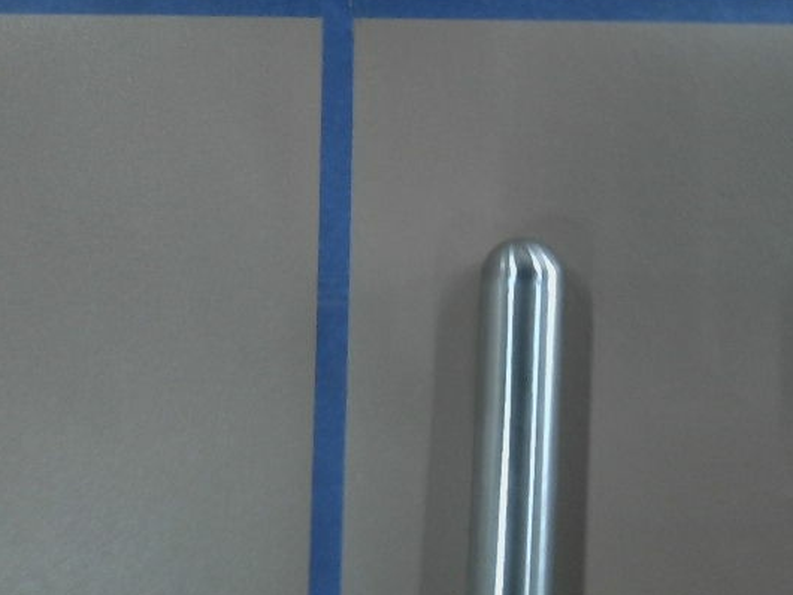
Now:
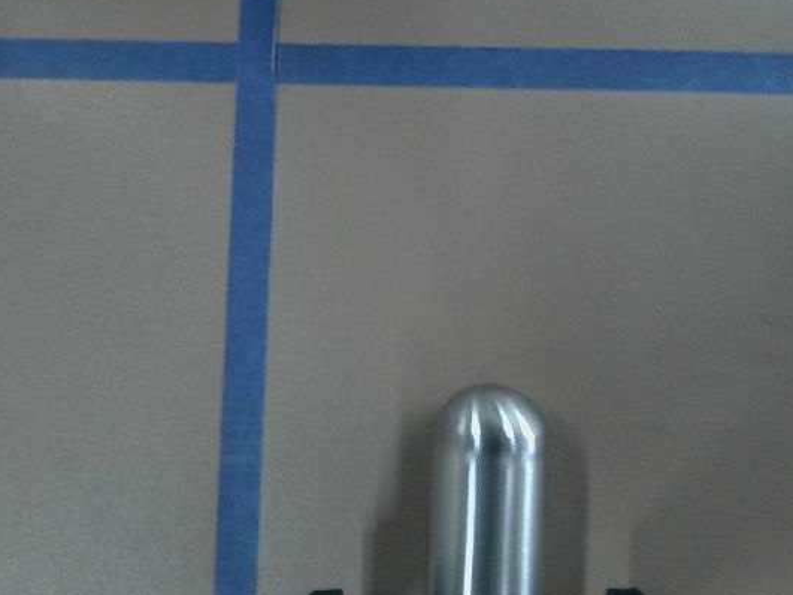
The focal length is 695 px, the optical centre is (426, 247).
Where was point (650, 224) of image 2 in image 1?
[638, 123]
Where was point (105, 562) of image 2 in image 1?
[232, 382]
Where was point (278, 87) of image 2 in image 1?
[355, 20]
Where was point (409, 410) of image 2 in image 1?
[459, 264]
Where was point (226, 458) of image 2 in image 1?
[322, 302]
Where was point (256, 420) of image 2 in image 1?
[344, 274]
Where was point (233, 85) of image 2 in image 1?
[320, 19]
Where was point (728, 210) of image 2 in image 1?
[695, 111]
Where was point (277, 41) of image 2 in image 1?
out of view
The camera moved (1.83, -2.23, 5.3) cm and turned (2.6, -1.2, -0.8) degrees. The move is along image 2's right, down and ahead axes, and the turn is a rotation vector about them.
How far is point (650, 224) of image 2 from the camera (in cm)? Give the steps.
In image 1: (638, 123)
Lens distortion: small
Corrected for the turn = (638, 123) rotated by (-2.6, 1.2, 0.8) degrees = (654, 158)
Disparity in y = 158 - 224 = -66 px
Pixels from centre = 158 - 247 = -89 px
Depth = (focal length * move down - pixels from centre * move ahead) / disparity = (695 * (-2.23) - (-89) * 5.3) / (-66) = (-1549.85 - (-471.7)) / (-66) = -1078.15 / (-66) = 16.3 cm
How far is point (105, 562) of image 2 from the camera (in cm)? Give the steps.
In image 1: (232, 382)
Lens distortion: small
Corrected for the turn = (232, 382) rotated by (-2.6, 1.2, 0.8) degrees = (244, 412)
Disparity in y = 412 - 562 = -150 px
Pixels from centre = 412 - 247 = 165 px
Depth = (focal length * move down - pixels from centre * move ahead) / disparity = (695 * (-2.23) - 165 * 5.3) / (-150) = (-1549.85 - 874.5) / (-150) = -2424.35 / (-150) = 16.2 cm
